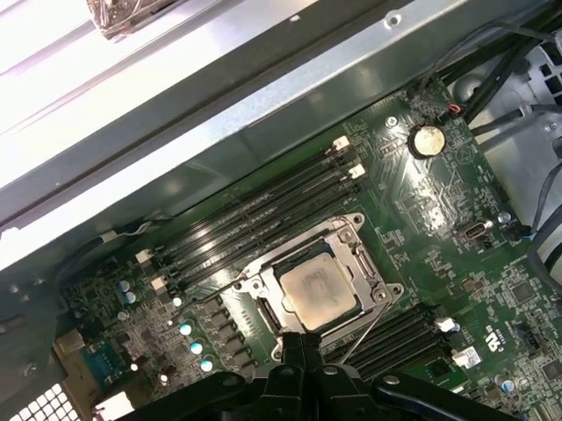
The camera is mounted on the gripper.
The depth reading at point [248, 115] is 9.1 cm.
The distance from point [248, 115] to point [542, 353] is 26.9 cm.
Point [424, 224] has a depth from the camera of 23.7 cm.
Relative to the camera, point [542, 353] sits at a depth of 23.7 cm.
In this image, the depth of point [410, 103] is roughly 23.4 cm.
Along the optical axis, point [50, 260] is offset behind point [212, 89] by 8.4 cm.
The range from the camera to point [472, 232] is 22.5 cm.
